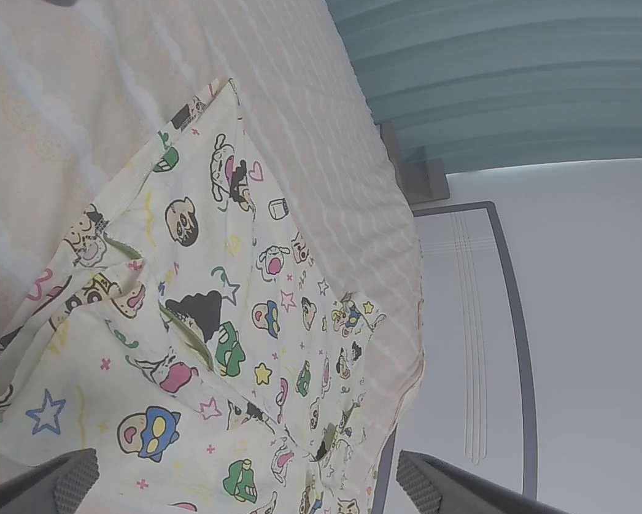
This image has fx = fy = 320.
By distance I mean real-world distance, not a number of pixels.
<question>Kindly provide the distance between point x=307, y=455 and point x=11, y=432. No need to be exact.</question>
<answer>roughly 0.38m</answer>
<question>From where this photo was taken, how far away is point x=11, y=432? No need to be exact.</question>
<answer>It's about 0.08m away.</answer>
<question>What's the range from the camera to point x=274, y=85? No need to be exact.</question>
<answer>Looks like 0.45m.</answer>
